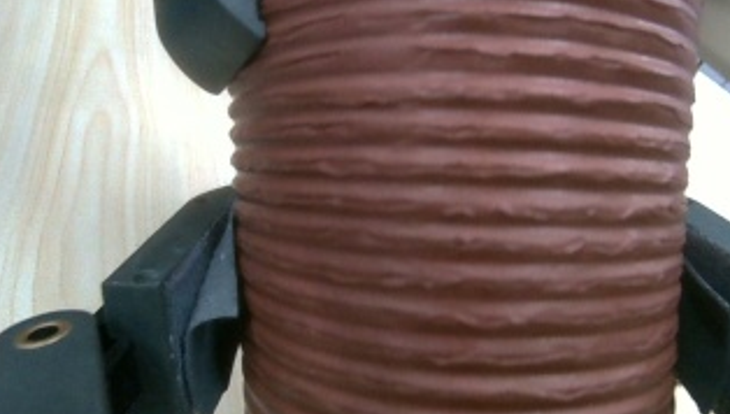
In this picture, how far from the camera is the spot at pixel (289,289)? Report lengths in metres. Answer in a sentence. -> The distance between the lens and the spot at pixel (289,289) is 0.063 m.
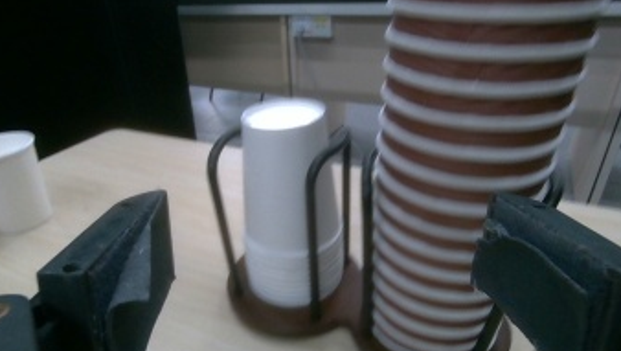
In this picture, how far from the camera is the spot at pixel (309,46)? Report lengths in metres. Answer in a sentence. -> The distance between the lens and the spot at pixel (309,46) is 1.693 m.
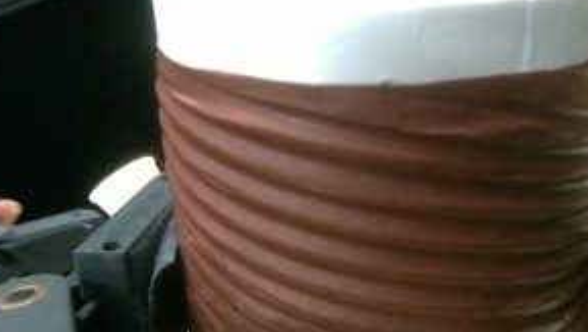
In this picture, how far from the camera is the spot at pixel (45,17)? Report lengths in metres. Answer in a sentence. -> The distance between the lens and the spot at pixel (45,17) is 1.292 m.
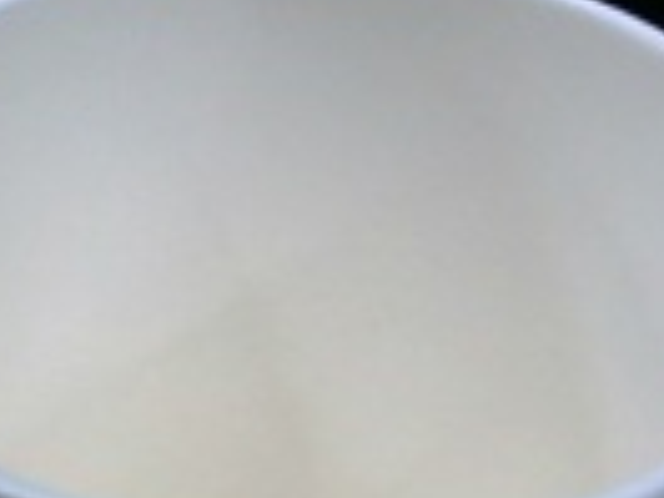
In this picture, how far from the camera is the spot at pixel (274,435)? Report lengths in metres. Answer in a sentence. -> The distance between the lens and the spot at pixel (274,435) is 0.123 m.
